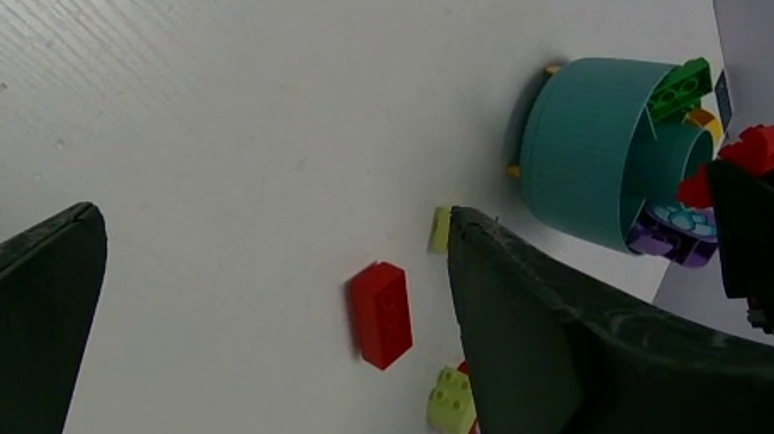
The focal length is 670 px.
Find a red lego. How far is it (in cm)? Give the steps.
Position in the image: (375, 290)
Endpoints: (374, 265), (386, 366)
Span in pixels = √((386 - 374)² + (366 - 265)²) = 102 px
True span ≈ 6.9 cm
Depth = focal length · true span / span in pixels = 670 · 6.9 / 102 = 45.3 cm
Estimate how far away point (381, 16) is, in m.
0.402
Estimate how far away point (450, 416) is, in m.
0.517
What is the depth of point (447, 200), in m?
0.488
